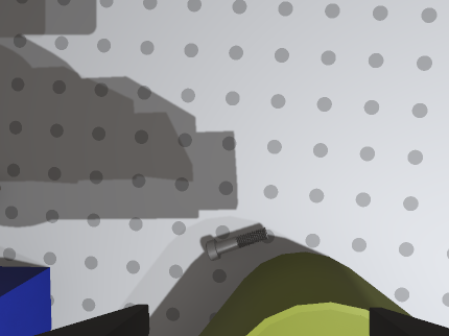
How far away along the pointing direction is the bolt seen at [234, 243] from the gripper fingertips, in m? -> Around 0.090 metres forward.
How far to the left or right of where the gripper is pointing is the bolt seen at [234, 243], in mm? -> Probably 12 millimetres left.
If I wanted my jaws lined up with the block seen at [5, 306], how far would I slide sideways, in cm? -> Estimate: 13.7 centimetres left.
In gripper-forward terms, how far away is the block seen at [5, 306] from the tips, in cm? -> 6.2 centimetres along the approach axis.
